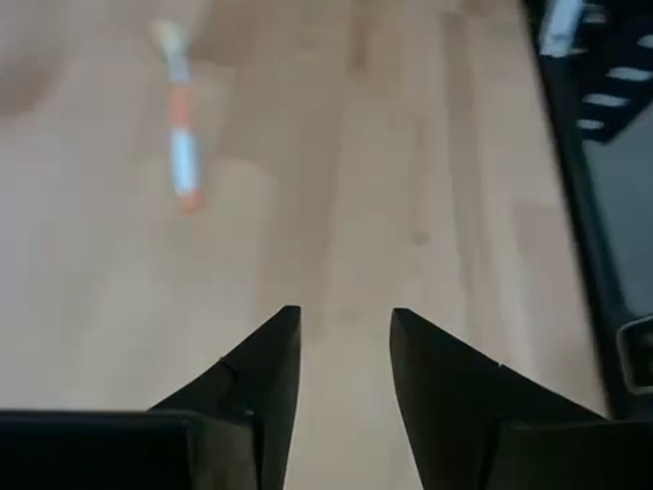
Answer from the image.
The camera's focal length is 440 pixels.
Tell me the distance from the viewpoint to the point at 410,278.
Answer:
0.312 metres
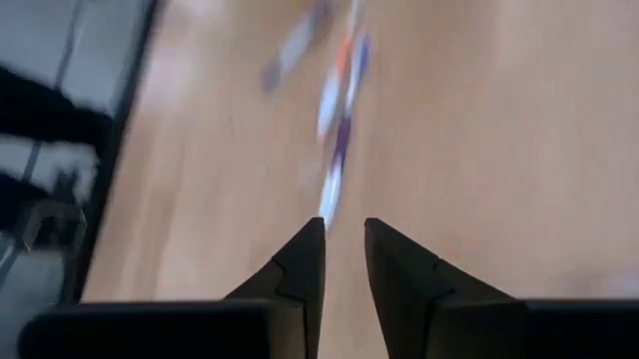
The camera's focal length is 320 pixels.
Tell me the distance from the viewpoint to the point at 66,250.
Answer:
0.318 metres
